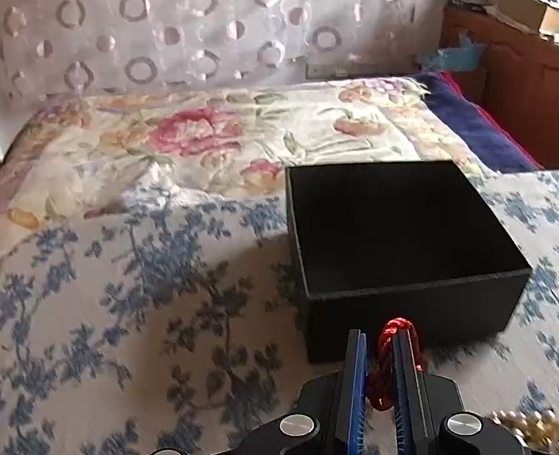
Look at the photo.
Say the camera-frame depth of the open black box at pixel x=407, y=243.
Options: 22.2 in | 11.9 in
11.9 in
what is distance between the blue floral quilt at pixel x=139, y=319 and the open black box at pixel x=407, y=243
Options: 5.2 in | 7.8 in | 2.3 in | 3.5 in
7.8 in
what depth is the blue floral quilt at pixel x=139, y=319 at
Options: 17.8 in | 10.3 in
10.3 in
